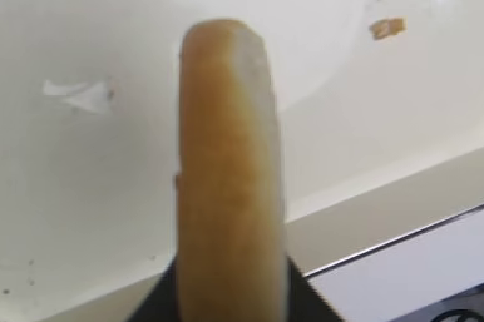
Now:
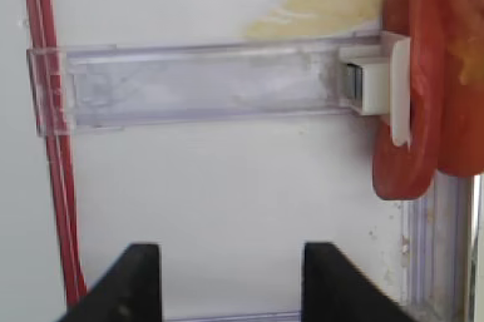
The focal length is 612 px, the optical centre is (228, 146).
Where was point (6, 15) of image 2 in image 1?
out of view
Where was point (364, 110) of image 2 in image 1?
out of view
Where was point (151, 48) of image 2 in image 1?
out of view
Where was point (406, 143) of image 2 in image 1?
out of view
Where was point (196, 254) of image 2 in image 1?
out of view
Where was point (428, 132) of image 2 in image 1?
out of view
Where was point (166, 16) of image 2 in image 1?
out of view
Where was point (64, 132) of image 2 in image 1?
out of view
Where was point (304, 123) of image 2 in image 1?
out of view
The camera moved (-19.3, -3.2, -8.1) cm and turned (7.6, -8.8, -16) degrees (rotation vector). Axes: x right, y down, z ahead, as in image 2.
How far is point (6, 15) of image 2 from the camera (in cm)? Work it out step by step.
Match in image 1: out of view, so can't triangulate
Depth ≈ 26.5 cm
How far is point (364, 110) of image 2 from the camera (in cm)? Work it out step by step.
Match in image 1: out of view, so can't triangulate
Depth ≈ 23.6 cm
